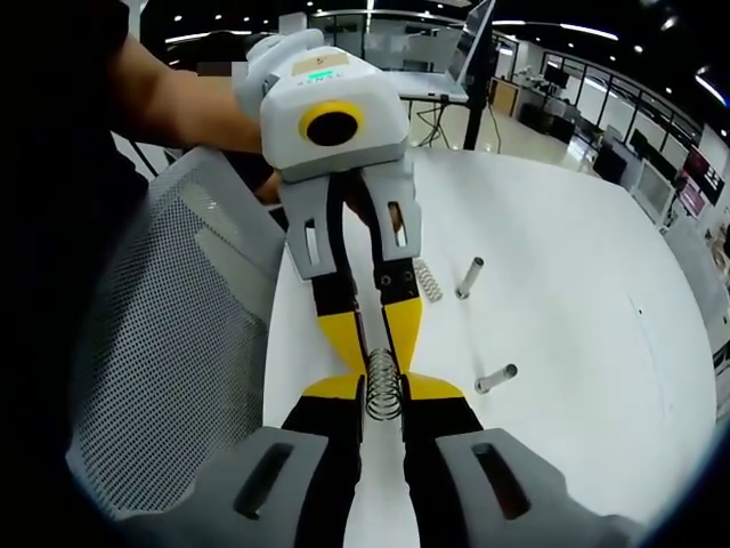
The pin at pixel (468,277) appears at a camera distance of 23 centimetres.
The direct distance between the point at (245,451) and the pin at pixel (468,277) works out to 23 centimetres.
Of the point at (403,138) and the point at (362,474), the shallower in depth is the point at (403,138).
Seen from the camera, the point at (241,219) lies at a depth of 27 centimetres.
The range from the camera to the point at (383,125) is 9 centimetres.
